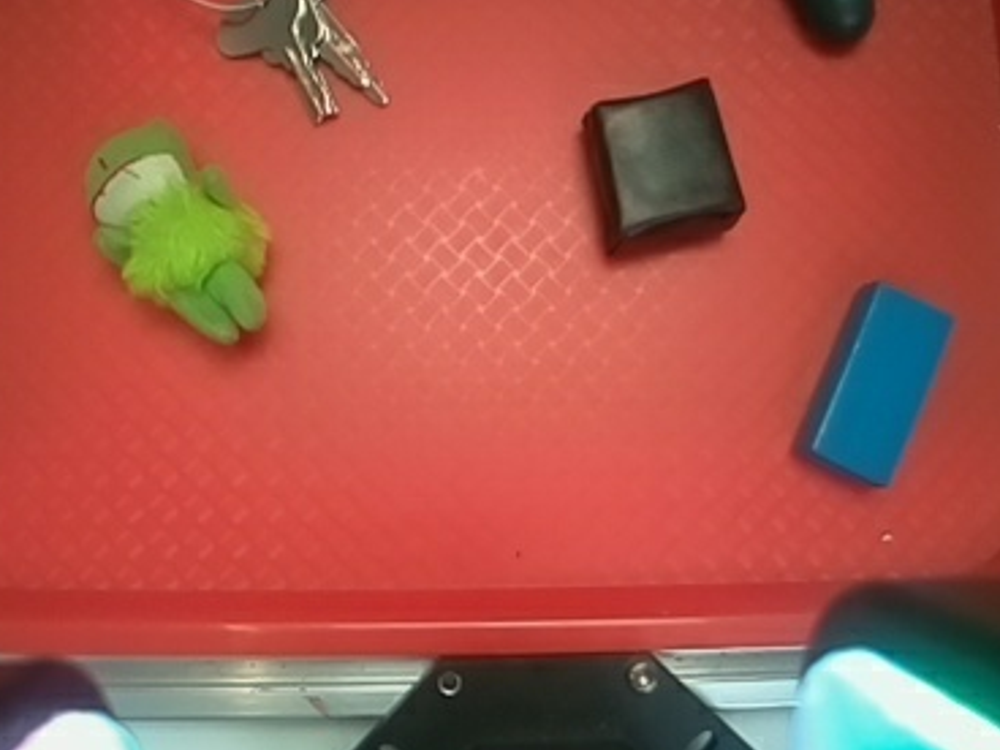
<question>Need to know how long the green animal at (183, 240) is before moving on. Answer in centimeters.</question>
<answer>close to 7.3 centimeters</answer>
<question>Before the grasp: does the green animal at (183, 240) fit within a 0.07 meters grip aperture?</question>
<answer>yes</answer>
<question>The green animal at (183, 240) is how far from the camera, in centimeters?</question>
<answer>About 26.1 centimeters.</answer>
